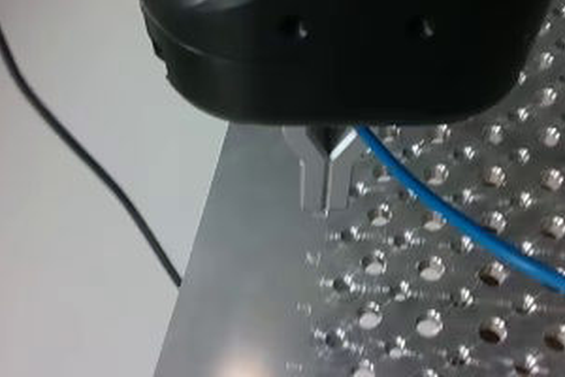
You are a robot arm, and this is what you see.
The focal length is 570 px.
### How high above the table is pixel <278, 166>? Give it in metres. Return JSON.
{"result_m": 0.000}

